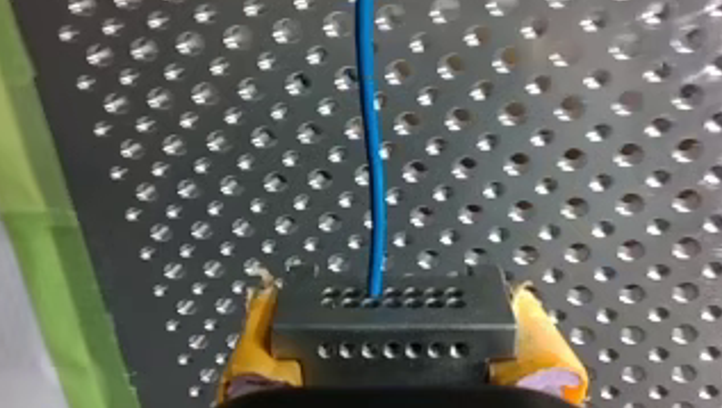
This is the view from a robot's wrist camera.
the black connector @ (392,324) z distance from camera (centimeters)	11.2
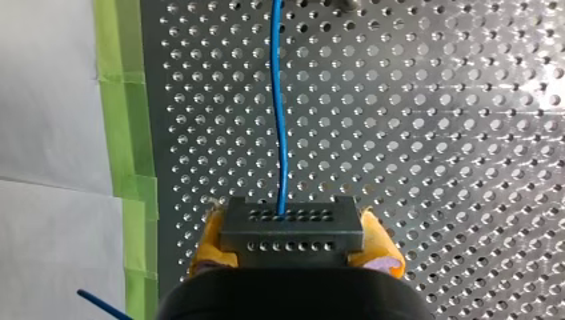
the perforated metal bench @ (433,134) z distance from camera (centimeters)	34.3
